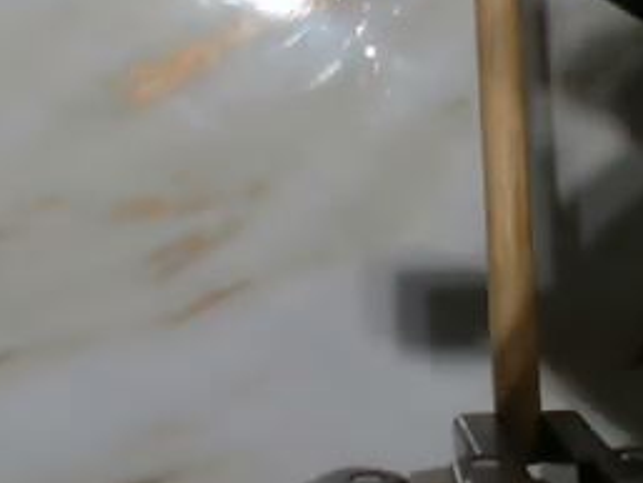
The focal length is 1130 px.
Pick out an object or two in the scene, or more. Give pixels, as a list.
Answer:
- thin wooden stick [506, 181]

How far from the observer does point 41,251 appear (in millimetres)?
377

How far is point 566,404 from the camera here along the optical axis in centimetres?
37.7

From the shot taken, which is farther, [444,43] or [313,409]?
[313,409]

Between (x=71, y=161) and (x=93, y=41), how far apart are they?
4.0 cm

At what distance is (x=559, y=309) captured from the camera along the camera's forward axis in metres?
0.371

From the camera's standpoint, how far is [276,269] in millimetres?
374

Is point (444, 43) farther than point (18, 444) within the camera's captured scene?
No

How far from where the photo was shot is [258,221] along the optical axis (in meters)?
0.371

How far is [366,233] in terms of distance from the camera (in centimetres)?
37.0

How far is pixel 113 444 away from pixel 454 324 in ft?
0.401

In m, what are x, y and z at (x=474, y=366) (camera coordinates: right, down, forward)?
(0.051, 0.041, 0.377)

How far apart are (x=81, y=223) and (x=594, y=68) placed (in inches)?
6.84

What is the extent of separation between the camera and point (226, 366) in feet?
1.250

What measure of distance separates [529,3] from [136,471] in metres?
0.203

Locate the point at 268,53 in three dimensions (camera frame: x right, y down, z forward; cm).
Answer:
(-1.7, -6.0, 36.0)

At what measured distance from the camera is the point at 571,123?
360 millimetres
